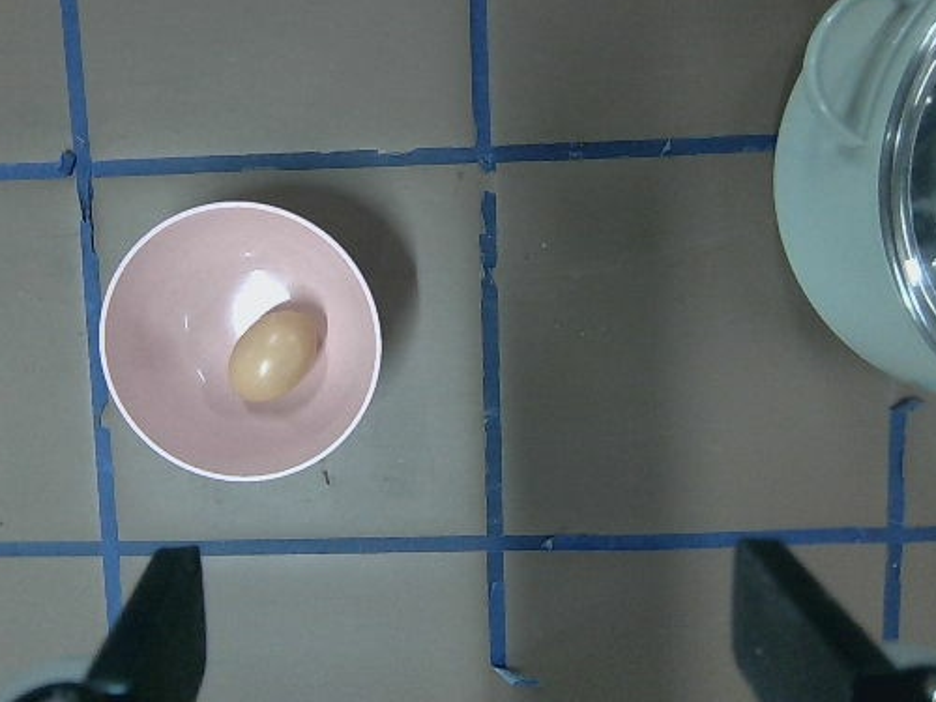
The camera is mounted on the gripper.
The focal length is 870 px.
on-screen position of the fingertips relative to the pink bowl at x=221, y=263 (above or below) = Below
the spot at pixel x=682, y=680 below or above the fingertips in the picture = Below
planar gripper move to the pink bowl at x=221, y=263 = Left: 11.5 cm, up: 1.4 cm
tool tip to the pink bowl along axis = 34.5 cm
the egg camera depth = 49.1 cm
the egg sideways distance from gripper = Left: 8.3 cm
